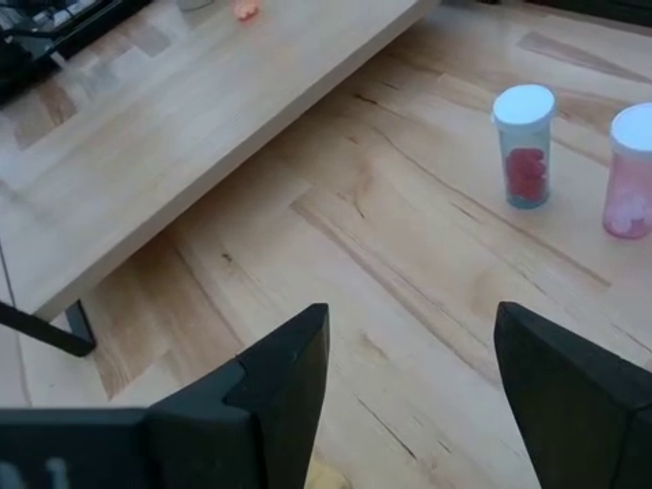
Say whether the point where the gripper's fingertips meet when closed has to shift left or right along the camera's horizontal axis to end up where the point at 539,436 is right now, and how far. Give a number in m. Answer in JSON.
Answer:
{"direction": "right", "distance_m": 0.018}

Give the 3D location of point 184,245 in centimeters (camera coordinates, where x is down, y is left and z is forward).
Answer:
(0.0, 9.8, 32.1)

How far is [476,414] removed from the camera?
0.186 metres

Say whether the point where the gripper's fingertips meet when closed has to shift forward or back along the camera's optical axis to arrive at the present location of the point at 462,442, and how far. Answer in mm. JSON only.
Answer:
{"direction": "forward", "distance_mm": 75}

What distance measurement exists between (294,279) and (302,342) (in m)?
0.185

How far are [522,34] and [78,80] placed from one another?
0.528m

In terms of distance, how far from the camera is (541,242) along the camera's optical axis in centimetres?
21.8

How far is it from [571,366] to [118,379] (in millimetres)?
269

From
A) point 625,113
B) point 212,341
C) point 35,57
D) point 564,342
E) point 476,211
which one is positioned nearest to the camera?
point 564,342

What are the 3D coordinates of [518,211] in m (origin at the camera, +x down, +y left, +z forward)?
(-0.018, -0.106, 0.233)

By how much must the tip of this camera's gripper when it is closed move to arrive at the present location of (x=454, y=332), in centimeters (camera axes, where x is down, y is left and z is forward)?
(2.4, -4.0, 10.3)

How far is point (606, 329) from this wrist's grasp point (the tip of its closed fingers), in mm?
128

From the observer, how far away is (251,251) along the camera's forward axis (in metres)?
0.293

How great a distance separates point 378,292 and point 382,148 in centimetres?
11.1

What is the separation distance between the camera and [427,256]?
23.9 centimetres

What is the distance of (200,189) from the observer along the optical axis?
28.5 centimetres

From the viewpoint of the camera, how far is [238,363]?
0.246 feet

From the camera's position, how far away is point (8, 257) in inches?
12.25

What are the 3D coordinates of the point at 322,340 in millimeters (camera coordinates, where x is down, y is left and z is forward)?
(20, 0, 94)

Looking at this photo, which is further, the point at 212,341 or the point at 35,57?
the point at 35,57

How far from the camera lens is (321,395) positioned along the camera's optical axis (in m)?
0.096

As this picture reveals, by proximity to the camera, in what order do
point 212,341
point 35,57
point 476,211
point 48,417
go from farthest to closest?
point 35,57, point 212,341, point 476,211, point 48,417

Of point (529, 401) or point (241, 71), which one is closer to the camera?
point (529, 401)

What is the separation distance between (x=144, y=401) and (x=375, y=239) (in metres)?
0.158

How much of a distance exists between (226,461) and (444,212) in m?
0.218

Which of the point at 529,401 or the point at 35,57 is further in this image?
the point at 35,57

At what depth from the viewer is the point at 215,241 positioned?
31.2 centimetres
